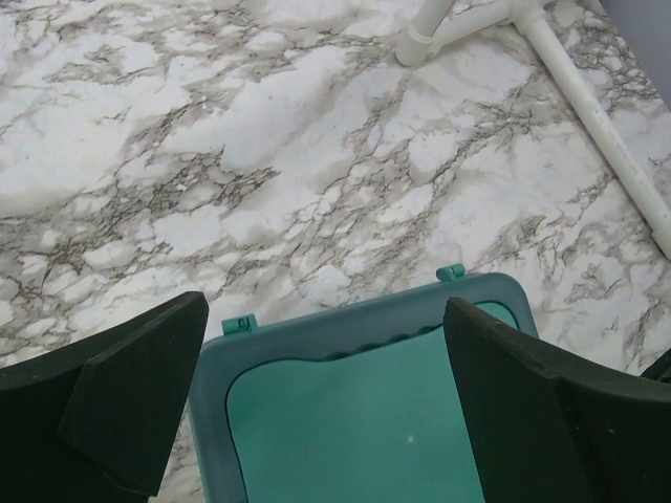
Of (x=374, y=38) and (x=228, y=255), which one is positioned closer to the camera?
(x=228, y=255)

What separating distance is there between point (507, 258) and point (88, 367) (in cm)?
43.5

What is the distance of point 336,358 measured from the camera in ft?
0.719

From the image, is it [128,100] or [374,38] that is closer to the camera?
[128,100]

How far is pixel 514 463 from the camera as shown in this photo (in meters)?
0.090

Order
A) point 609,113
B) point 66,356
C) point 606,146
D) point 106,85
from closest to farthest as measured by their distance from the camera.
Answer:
point 66,356 < point 106,85 < point 606,146 < point 609,113

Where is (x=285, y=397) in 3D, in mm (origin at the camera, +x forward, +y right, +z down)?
(207, -27, 71)

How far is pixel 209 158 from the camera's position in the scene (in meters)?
0.385

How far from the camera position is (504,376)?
9.4 cm

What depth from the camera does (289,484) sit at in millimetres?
199

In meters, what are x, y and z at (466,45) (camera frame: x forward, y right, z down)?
(0.503, 0.158, -0.261)

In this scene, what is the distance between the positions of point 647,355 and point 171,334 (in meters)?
0.542

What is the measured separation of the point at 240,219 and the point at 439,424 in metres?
0.248

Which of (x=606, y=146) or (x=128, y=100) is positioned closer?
(x=128, y=100)

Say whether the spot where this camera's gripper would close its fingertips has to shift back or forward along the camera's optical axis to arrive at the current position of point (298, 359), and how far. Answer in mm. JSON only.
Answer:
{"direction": "forward", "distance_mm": 65}

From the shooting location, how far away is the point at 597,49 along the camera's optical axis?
22.32 inches

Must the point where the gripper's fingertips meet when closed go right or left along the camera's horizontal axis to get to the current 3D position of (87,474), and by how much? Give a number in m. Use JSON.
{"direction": "left", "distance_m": 0.044}

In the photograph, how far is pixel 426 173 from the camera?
0.445 metres

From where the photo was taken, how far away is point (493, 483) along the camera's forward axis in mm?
102

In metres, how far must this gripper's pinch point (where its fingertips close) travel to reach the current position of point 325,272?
0.240

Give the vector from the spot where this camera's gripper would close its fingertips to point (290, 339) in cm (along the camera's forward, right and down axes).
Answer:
(6.6, -1.8, 2.4)

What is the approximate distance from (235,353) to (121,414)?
114 mm

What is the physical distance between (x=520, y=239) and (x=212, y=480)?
395mm

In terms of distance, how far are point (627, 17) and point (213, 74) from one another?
1.985 ft

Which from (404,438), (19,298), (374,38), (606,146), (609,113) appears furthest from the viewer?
(609,113)

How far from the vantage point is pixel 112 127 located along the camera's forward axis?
0.368 meters

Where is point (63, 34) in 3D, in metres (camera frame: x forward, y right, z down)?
(0.376, -0.255, -0.206)
